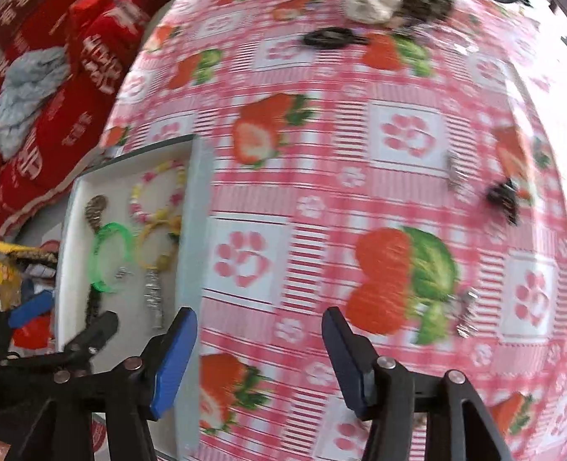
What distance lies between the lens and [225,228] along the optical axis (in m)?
0.213

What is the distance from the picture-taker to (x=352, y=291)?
17.5 cm

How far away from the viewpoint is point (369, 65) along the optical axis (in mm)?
217

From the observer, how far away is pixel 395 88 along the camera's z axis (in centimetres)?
20.4

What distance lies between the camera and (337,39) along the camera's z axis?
228mm

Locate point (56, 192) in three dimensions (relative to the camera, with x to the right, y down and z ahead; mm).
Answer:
(-1247, -246, 1010)

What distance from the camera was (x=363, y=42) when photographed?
22.6 centimetres

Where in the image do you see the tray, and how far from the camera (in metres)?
[190, 221], 0.189 metres

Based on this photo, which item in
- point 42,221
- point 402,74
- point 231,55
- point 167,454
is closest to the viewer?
point 167,454

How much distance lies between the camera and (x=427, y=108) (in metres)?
0.191

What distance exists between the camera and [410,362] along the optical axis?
150 mm

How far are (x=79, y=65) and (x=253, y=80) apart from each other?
3.196 feet

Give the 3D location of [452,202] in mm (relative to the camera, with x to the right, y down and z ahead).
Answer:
(133, -24, 169)

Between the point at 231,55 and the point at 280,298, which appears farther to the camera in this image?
the point at 231,55

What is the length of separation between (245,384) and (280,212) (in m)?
0.140

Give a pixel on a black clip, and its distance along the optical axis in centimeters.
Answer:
(330, 38), 23.1 centimeters

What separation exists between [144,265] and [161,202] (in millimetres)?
64

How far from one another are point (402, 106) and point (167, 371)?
25.3cm

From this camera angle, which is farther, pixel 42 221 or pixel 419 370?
pixel 42 221
